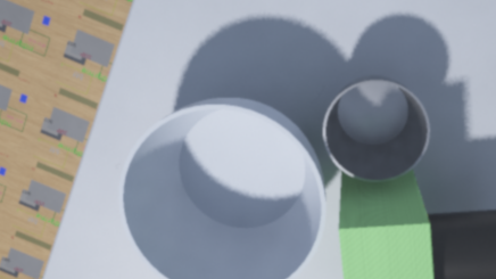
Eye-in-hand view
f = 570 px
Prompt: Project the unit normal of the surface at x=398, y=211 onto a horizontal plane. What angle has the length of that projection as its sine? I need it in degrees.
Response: ~90 deg

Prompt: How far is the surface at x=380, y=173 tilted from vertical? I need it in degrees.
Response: ~4 deg

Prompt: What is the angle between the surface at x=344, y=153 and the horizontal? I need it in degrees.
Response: ~83 deg

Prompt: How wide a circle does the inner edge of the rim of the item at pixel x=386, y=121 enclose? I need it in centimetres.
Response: ~6.2 centimetres

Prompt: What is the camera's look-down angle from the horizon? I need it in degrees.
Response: ~70 deg

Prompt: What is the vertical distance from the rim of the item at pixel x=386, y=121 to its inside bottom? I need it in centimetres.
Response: ~5.2 centimetres

